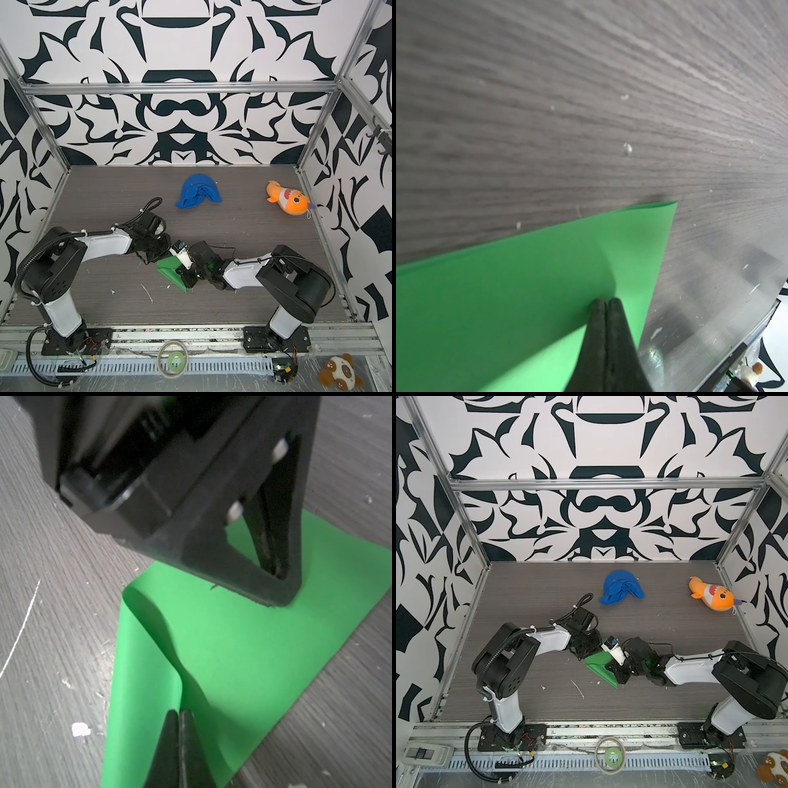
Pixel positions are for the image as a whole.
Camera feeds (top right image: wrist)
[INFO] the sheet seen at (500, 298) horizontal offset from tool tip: left: 0.029 m
